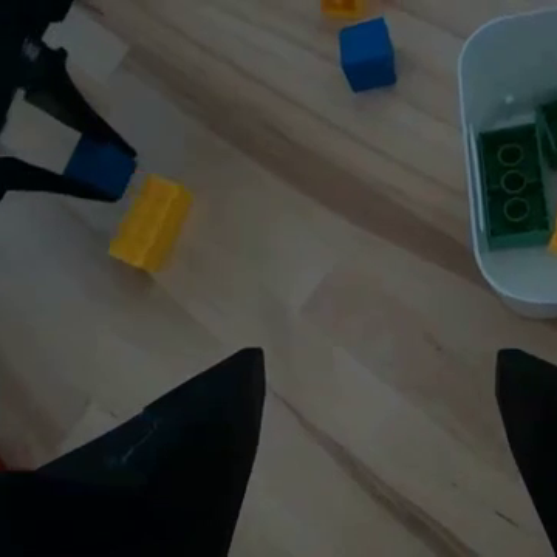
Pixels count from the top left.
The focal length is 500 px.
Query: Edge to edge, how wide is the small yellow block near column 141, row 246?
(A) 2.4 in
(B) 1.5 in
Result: B
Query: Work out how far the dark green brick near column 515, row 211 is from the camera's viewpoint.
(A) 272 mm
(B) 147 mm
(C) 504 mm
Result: A
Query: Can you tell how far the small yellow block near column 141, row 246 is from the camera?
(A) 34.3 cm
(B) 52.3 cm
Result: A
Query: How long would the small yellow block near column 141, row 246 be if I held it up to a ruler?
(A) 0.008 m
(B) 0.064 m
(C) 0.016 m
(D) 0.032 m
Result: B
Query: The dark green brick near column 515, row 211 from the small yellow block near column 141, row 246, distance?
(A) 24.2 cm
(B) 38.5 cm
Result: A
